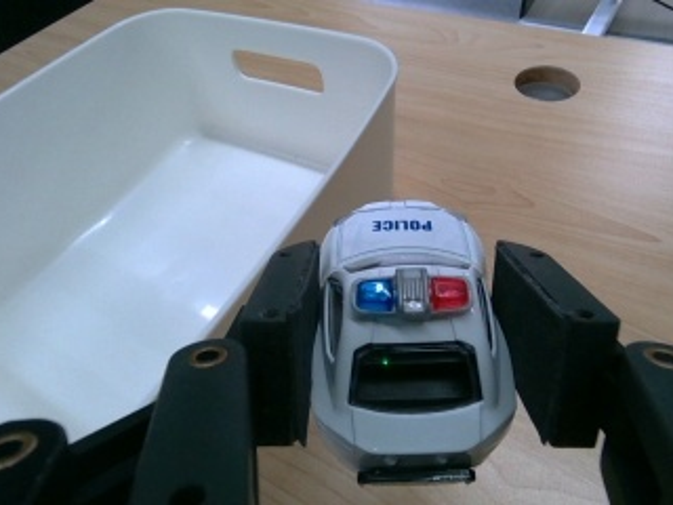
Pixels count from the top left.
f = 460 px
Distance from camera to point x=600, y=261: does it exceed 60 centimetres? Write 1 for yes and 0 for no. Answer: 0
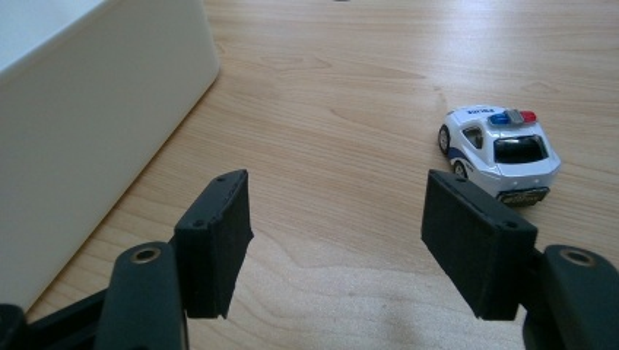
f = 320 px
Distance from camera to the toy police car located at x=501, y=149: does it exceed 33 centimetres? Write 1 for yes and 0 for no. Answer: 0
